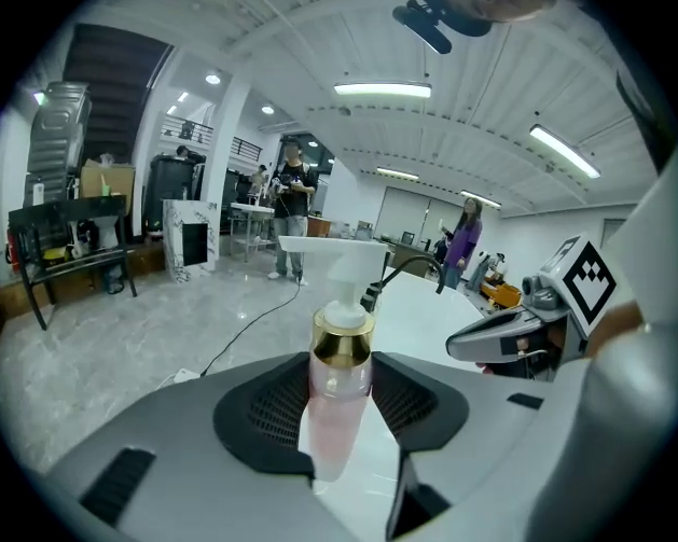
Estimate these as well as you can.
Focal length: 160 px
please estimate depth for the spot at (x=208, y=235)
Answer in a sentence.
The camera sees the spot at (x=208, y=235) at a depth of 142.0 cm.

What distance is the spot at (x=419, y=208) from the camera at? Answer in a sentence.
From the lens, the spot at (x=419, y=208) is about 465.7 cm away.

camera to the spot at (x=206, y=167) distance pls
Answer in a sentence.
The spot at (x=206, y=167) lies at roughly 150.2 cm from the camera.

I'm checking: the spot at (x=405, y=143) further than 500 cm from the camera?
nope

